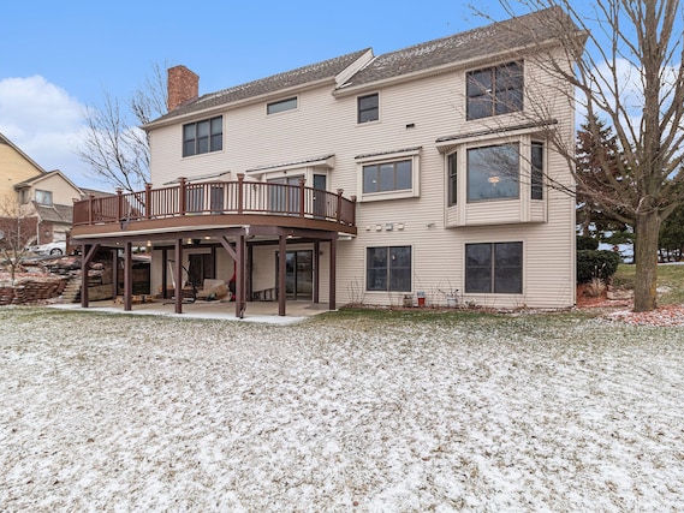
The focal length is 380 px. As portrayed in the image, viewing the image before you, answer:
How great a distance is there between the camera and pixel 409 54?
15.6m

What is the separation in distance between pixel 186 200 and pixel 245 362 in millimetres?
7165

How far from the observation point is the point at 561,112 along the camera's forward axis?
1140 centimetres

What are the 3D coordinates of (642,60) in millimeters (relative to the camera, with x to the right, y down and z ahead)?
(7000, -4568, 9092)

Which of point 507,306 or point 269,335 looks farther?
point 507,306

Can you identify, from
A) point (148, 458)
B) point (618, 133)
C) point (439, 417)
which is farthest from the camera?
point (618, 133)

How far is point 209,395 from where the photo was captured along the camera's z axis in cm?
463

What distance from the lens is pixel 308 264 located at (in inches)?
601

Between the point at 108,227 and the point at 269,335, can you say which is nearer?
the point at 269,335

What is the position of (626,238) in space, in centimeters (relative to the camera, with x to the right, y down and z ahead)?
(1650, -105, 2259)

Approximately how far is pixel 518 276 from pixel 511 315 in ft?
5.49

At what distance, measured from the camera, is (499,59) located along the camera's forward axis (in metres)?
11.7

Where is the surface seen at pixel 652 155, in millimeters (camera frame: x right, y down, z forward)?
(7218, -2352, 9088)

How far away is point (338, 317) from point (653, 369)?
7.03 m

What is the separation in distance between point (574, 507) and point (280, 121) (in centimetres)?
1529

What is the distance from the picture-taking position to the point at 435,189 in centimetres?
1292

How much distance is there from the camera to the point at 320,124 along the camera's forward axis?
1478 cm

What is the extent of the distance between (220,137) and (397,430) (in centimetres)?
1596

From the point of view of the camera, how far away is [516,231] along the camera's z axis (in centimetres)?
1173

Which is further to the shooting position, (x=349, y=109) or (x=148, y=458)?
(x=349, y=109)

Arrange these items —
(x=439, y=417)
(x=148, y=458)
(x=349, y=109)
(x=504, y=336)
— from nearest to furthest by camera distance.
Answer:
(x=148, y=458), (x=439, y=417), (x=504, y=336), (x=349, y=109)

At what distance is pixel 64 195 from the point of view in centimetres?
3120

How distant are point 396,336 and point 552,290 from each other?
6210 millimetres
